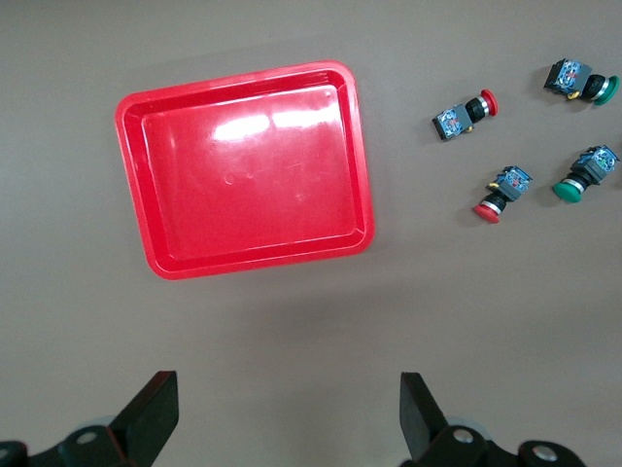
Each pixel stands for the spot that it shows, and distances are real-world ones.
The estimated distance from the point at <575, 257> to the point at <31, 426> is 913 mm.
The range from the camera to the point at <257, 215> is 555 mm.
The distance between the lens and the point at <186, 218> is 558 mm.
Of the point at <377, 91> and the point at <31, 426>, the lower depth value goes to the point at <377, 91>.
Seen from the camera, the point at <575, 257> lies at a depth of 555 mm.
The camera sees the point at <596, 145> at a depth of 527 mm.
